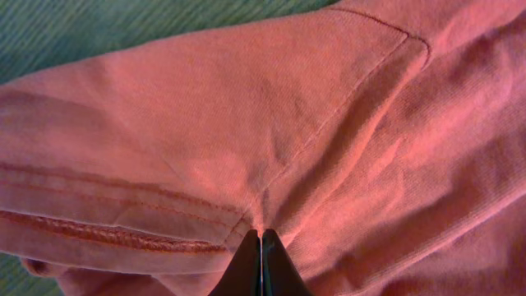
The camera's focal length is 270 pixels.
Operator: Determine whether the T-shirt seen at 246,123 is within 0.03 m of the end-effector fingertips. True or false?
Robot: false
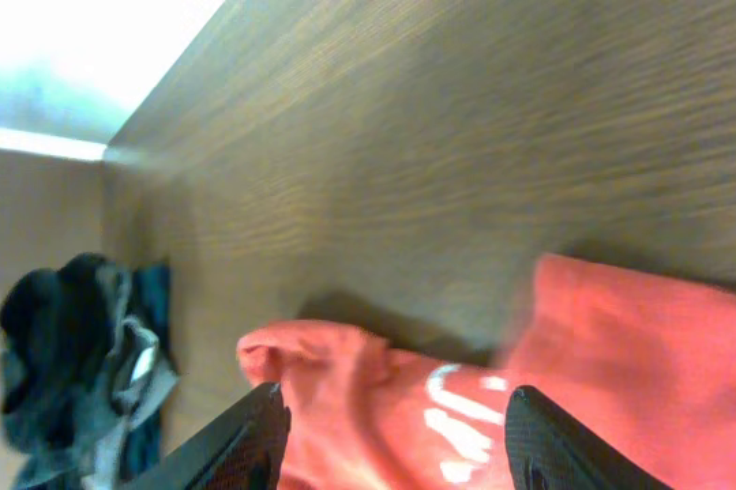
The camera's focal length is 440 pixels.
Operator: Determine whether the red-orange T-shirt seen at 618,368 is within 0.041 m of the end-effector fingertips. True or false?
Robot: false
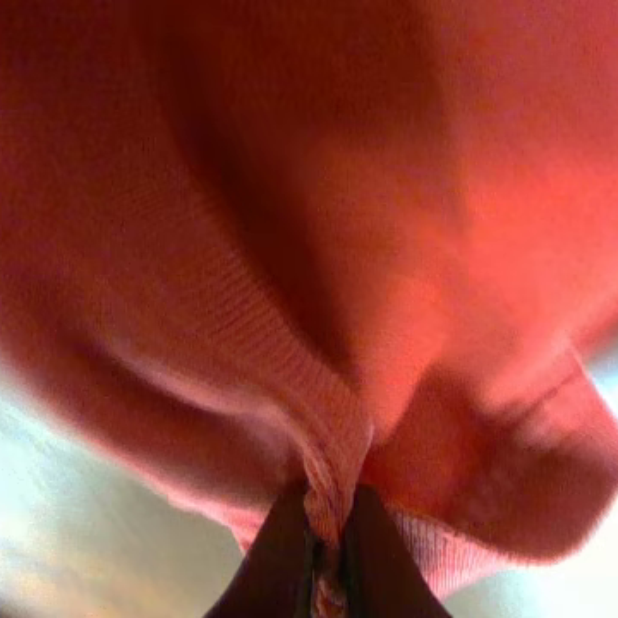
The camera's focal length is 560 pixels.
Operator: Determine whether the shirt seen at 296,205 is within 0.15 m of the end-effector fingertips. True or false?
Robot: true
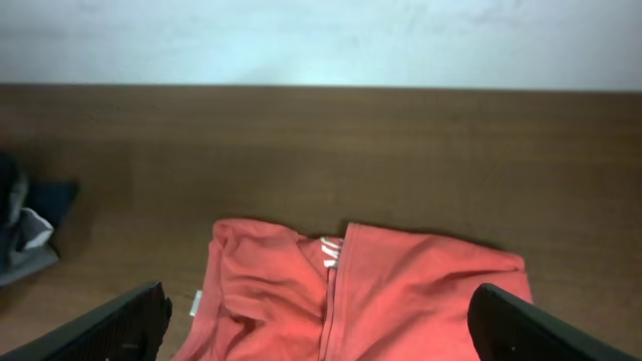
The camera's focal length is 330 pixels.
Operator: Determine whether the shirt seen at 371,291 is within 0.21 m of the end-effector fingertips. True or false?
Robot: false
